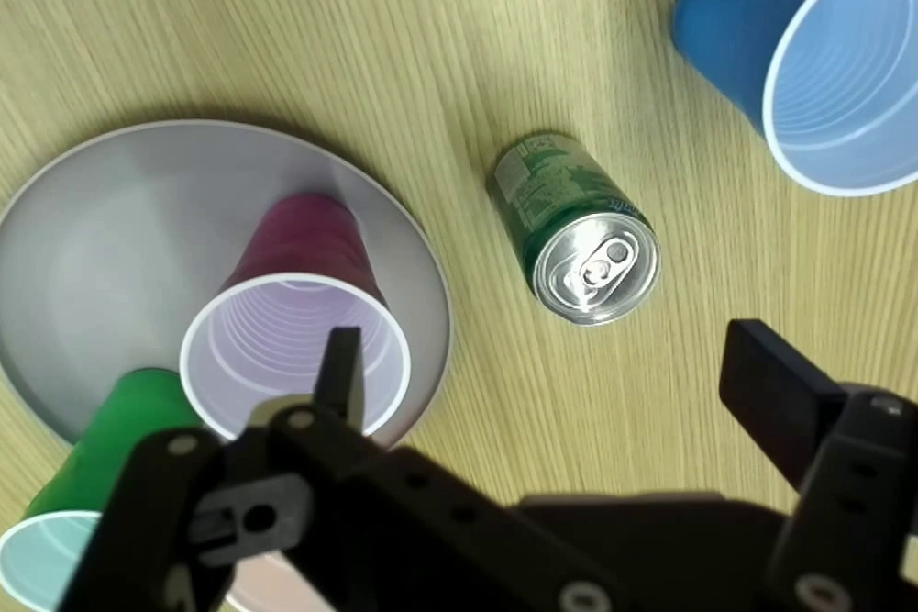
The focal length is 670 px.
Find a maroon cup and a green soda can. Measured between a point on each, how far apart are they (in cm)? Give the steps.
Maroon cup: at (302, 245), depth ≈ 28.9 cm
Green soda can: at (553, 186), depth ≈ 29.6 cm
Offset across the image ≈ 11.2 cm
Depth offset = 29.6 − 28.9 = 0.7 cm
Distance = √(offset across the image² + depth offset²) = √(11.2² + 0.7²) = 11.2 cm
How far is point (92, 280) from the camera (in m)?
0.38
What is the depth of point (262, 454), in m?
0.11
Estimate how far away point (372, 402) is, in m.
0.30
